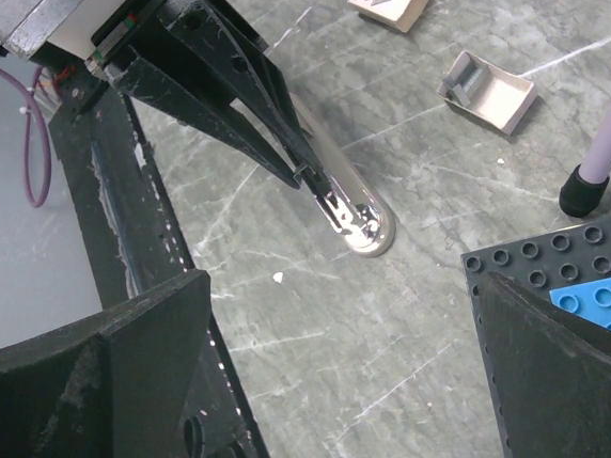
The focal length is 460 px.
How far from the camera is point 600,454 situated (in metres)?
0.067

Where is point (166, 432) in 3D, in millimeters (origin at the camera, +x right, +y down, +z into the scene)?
(-35, 51, 121)

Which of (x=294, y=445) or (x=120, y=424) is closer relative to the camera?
(x=120, y=424)

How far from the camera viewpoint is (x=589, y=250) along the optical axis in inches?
8.81

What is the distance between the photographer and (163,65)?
0.255m

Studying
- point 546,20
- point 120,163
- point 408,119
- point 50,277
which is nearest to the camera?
point 546,20

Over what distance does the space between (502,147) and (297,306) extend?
0.180 metres

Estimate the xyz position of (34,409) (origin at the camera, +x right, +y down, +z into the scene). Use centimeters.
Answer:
(-4.1, 2.7, 7.5)

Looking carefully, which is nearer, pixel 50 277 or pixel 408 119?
pixel 408 119

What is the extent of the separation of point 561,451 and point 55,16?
8.53 inches

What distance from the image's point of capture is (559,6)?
0.850 ft

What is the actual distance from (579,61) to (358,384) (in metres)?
0.240

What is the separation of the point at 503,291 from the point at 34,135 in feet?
2.193

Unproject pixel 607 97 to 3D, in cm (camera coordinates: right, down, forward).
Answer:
(16.6, -7.3, 23.7)

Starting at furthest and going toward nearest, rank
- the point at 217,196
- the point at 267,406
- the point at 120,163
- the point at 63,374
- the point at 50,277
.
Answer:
the point at 50,277
the point at 120,163
the point at 217,196
the point at 267,406
the point at 63,374

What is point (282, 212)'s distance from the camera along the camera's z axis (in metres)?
0.366

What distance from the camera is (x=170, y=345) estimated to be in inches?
4.85

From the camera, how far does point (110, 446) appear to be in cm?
9.6

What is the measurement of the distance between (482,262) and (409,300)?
5.5cm

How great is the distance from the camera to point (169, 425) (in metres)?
0.123

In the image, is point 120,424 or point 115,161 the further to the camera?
point 115,161

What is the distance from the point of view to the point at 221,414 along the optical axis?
37.1 cm

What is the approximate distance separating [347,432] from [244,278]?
0.144 m
